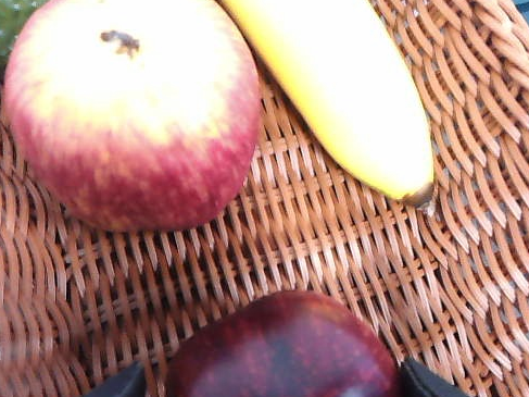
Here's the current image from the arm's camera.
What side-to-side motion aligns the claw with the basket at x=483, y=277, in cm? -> Right by 7.0 centimetres.
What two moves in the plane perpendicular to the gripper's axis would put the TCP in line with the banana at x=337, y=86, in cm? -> Right by 1.9 centimetres / up by 6.6 centimetres.
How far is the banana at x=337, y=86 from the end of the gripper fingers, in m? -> 0.094 metres.
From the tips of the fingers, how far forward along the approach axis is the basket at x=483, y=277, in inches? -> 2.0 inches.
